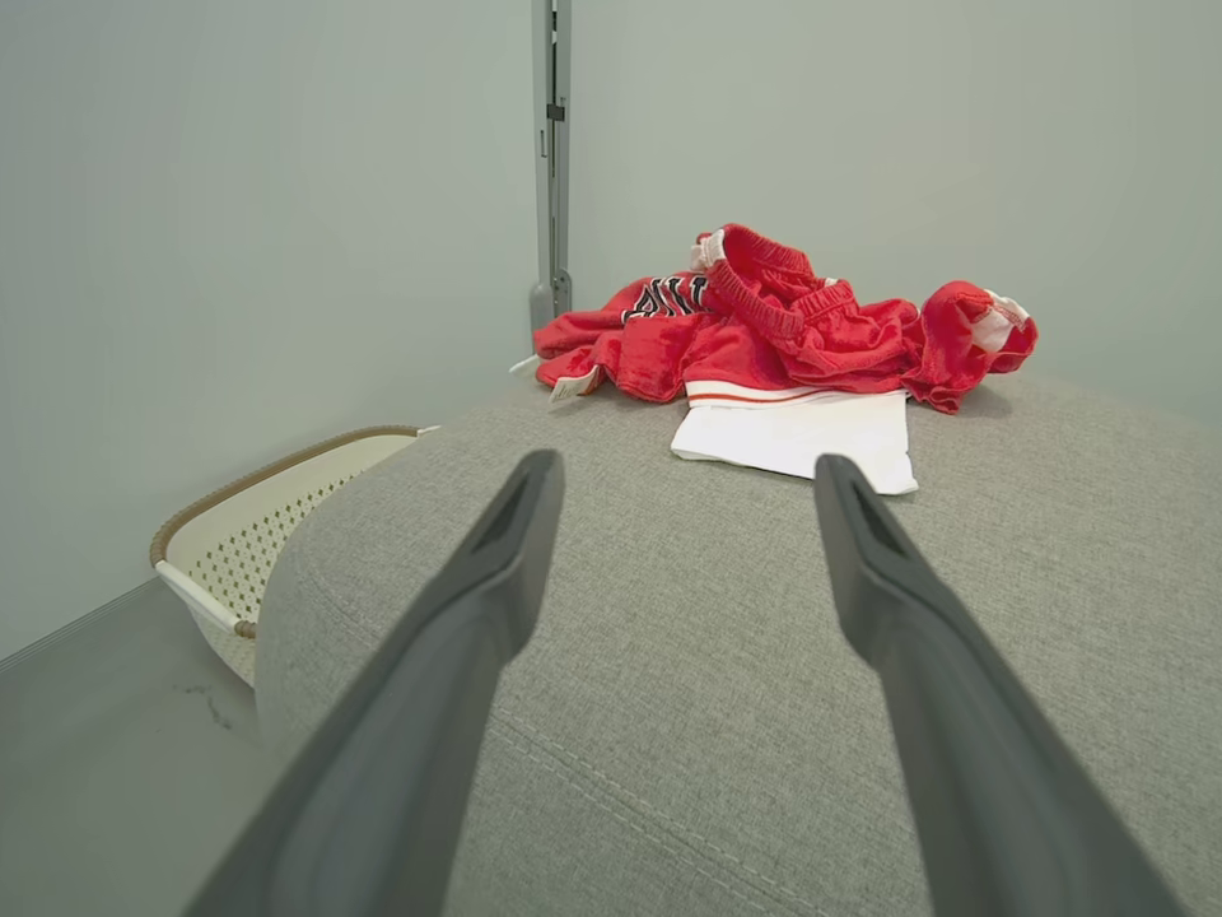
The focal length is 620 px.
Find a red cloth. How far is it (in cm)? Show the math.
Pixel: (740, 333)
Edge pixels: (599, 309), (1033, 325)
Size in the image = √((1033 − 599)² + (325 − 309)²) = 434 px
Physical size ≈ 29.8 cm
Depth = focal length × physical size ÷ size in the image = 620 × 29.8 ÷ 434 = 42.6 cm
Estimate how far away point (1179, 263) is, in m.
0.67
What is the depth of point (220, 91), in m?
0.52
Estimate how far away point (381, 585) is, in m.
0.29
